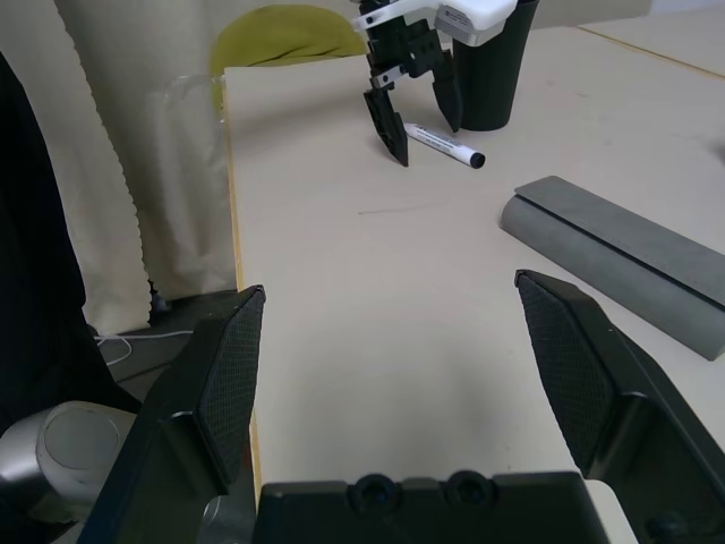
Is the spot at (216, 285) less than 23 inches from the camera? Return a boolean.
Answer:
false
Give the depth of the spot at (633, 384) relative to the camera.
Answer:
3.1 inches
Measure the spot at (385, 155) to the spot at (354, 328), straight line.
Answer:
9.0 inches
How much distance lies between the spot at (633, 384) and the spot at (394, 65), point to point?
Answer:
14.4 inches
